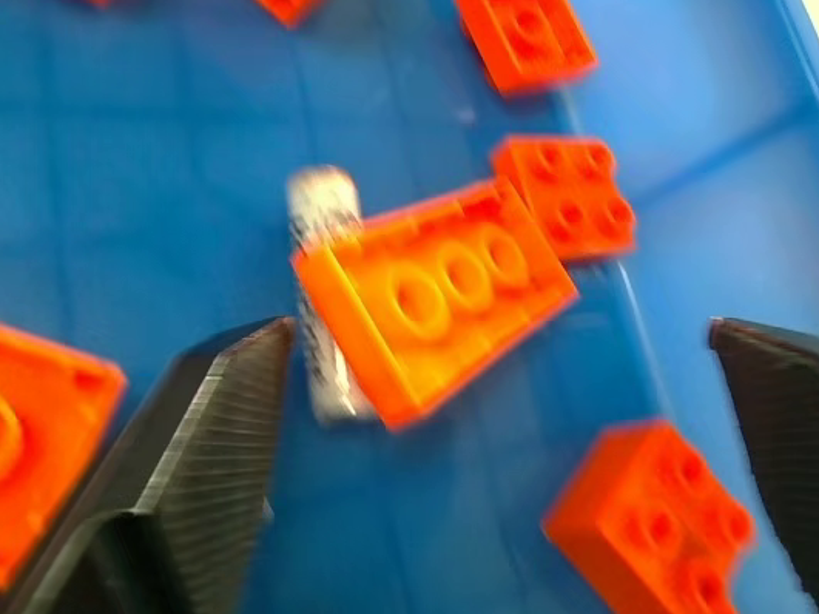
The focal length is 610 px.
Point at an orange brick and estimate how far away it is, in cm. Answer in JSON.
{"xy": [449, 280], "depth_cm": 11.5}
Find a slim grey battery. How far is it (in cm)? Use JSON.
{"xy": [323, 196], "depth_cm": 11.7}
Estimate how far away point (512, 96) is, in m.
0.17
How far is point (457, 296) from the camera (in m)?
0.11
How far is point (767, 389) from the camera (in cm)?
8.3
